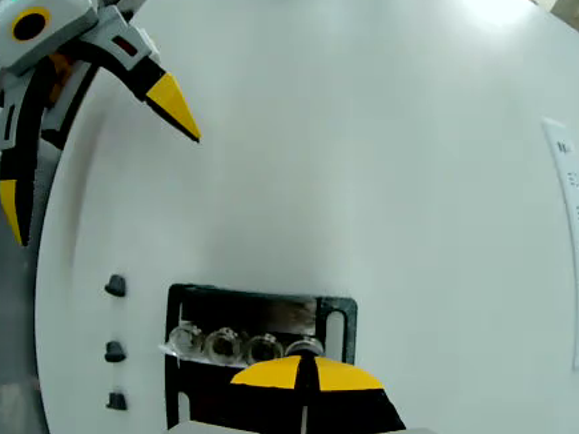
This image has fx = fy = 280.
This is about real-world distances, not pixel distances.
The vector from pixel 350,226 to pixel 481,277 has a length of 11.7 cm.
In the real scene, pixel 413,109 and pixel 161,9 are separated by 38.0 cm, point to point.
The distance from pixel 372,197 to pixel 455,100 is 15.1 cm.
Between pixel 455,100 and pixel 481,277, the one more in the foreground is pixel 481,277.
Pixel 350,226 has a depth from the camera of 20.2 cm.
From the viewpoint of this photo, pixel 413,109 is 23.0 cm away.
